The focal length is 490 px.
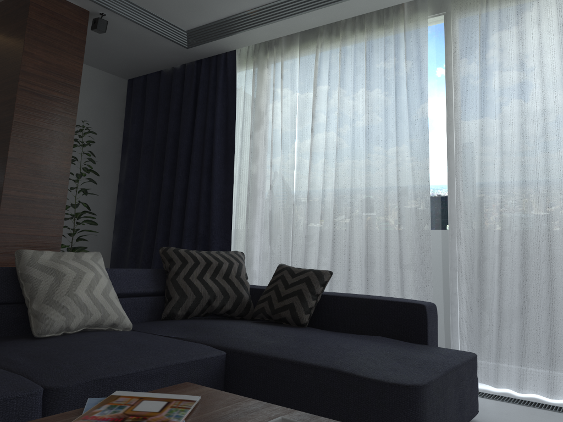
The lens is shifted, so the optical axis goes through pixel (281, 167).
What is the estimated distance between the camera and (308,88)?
401 centimetres

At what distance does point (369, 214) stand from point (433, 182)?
0.50 meters

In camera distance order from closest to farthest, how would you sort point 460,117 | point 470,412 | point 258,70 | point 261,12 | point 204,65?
point 470,412
point 460,117
point 261,12
point 258,70
point 204,65

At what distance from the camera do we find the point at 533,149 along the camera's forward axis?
2916 millimetres

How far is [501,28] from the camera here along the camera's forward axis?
10.2ft

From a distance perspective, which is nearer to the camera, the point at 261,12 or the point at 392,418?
the point at 392,418

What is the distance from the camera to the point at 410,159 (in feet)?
11.1

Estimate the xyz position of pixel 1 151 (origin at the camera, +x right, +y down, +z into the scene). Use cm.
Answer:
(-190, -11, 330)

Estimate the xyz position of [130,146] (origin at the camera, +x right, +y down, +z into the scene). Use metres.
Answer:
(-1.58, -0.22, 5.09)

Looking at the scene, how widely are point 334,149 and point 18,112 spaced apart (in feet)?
7.49

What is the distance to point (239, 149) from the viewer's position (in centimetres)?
438

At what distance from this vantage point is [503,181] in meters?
2.96

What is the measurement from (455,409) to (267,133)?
2.68 m

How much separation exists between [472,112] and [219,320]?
81.8 inches

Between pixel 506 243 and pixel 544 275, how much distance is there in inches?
10.3

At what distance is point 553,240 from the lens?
276 cm

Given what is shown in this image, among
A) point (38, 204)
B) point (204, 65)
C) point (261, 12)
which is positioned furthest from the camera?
point (204, 65)

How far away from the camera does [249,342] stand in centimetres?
223

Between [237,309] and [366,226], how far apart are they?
1090 mm

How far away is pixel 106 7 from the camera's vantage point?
12.3 feet

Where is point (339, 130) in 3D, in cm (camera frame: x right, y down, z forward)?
(44, -29, 372)

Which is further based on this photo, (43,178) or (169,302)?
(43,178)

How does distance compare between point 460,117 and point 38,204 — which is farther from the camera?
point 38,204
